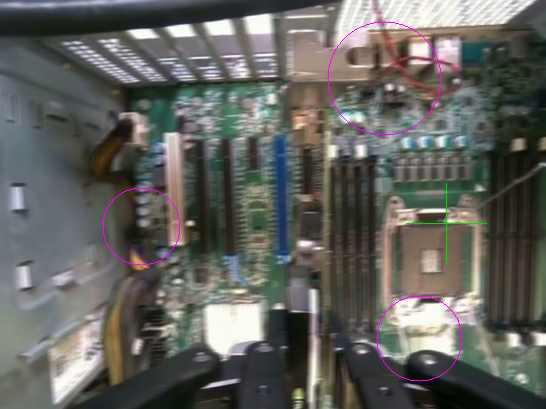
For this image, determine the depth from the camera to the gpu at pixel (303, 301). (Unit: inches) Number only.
5.5

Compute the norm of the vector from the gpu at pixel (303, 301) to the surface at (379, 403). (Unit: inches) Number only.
2.4

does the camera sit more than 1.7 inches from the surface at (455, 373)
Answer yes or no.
Yes

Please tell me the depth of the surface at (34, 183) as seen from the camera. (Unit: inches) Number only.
7.6

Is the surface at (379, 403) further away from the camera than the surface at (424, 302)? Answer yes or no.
No

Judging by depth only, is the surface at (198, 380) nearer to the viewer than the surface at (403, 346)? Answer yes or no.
Yes

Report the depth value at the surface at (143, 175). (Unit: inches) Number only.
11.9

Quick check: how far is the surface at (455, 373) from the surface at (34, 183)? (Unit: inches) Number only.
8.0

